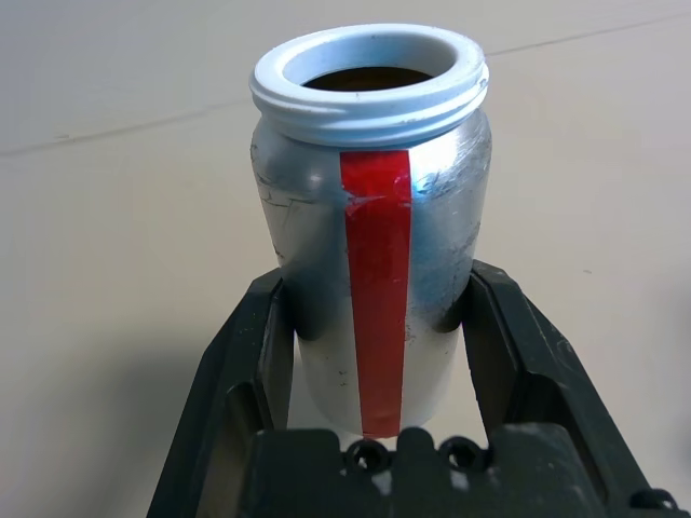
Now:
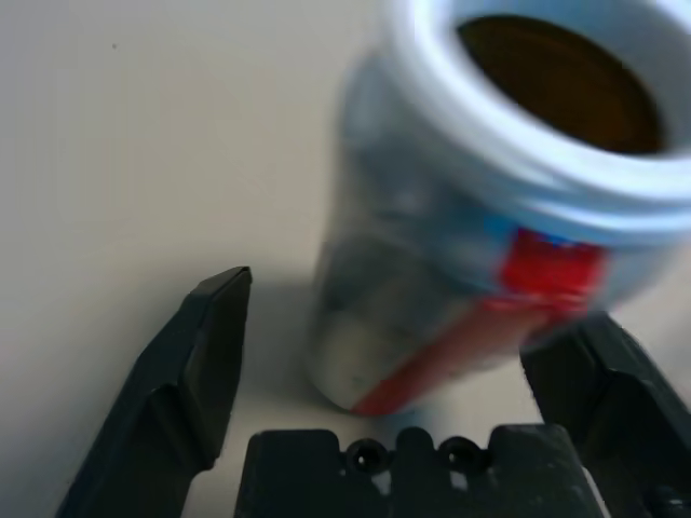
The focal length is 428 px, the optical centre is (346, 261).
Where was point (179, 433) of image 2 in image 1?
on the gripper
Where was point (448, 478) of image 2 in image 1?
on the gripper
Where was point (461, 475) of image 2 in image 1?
on the gripper
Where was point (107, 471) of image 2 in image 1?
on the gripper
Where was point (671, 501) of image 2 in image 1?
on the gripper
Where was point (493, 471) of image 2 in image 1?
on the gripper
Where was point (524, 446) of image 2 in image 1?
on the gripper
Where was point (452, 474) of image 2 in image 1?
on the gripper
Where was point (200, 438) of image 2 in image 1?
on the gripper
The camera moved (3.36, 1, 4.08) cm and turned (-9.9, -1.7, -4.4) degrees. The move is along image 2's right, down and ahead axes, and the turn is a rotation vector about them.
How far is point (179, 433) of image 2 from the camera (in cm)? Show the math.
In image 1: it moves with the camera, so can't triangulate
Estimated depth: about 7.9 cm
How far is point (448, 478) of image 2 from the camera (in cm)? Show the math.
In image 1: it moves with the camera, so can't triangulate
Estimated depth: about 5.6 cm
